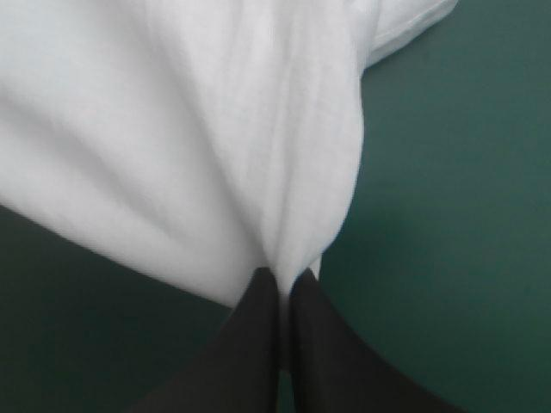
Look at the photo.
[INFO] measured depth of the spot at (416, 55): 16.8 cm
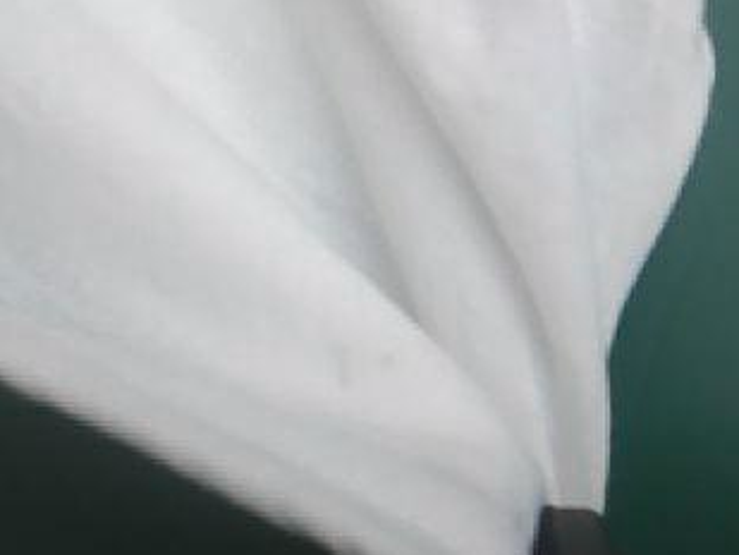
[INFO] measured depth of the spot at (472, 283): 13.0 cm
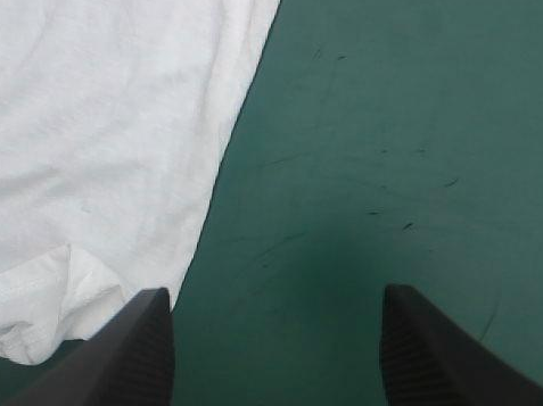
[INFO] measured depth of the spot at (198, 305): 31.4 cm
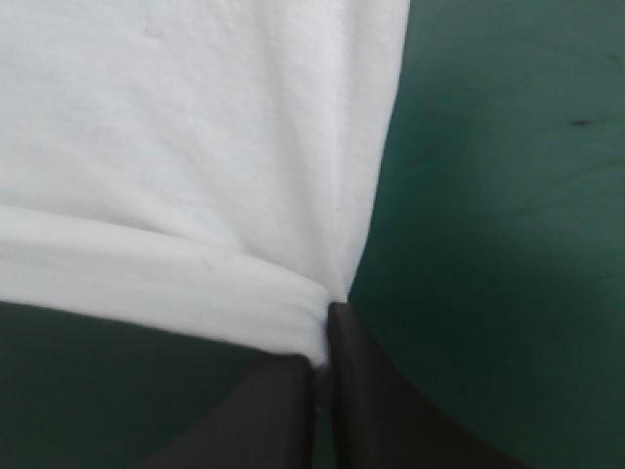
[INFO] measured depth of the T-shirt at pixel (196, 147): 13.0 cm
